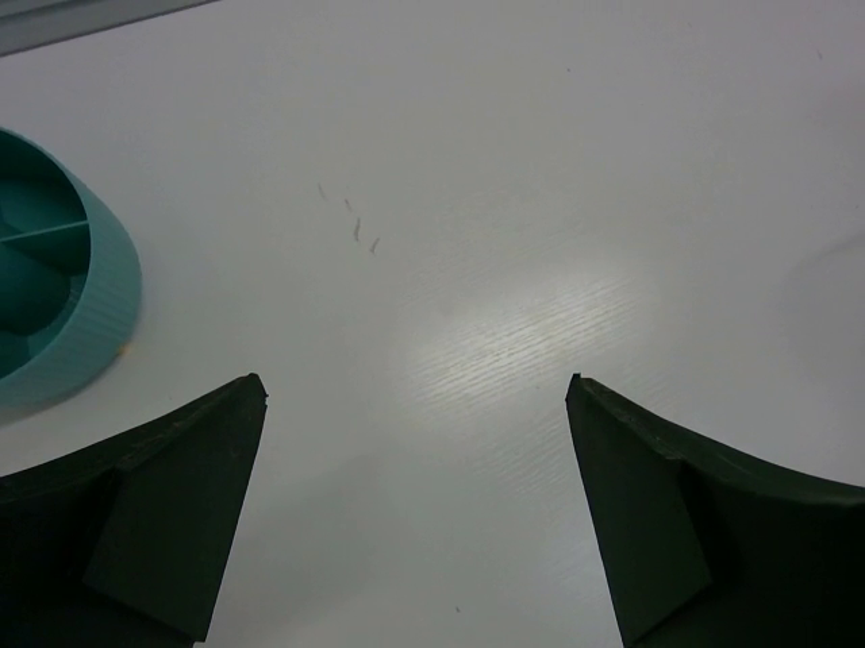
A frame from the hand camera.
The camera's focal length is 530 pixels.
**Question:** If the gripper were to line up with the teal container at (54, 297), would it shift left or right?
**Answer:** Left

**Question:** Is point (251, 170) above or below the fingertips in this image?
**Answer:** Above

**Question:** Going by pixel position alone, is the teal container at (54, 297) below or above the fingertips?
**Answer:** Above

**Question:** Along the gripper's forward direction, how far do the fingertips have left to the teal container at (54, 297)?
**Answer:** Around 135 mm

